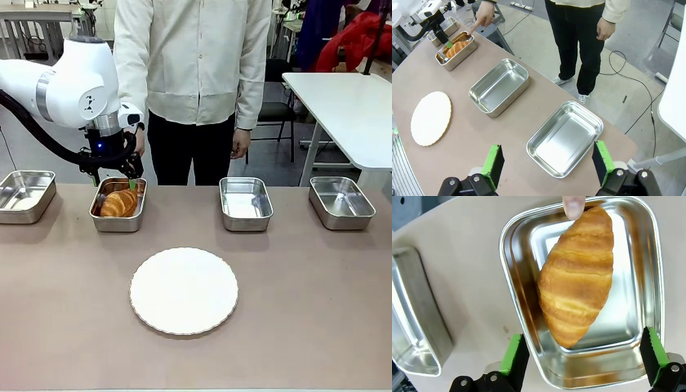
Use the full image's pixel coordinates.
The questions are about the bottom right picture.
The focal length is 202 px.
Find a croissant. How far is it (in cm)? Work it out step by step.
Position in the image: (577, 276)
Edge pixels: (547, 258), (610, 290)
Span in the image = sqrt((610 - 547)**2 + (290 - 258)**2) = 71 px
True span ~ 6.4 cm
Distance from the camera = focal length * true span / span in the image = 202 * 6.4 / 71 = 18.2 cm
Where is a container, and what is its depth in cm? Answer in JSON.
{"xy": [653, 257], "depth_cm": 16.2}
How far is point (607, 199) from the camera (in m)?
0.141
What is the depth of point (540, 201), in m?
0.194
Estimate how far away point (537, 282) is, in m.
0.216
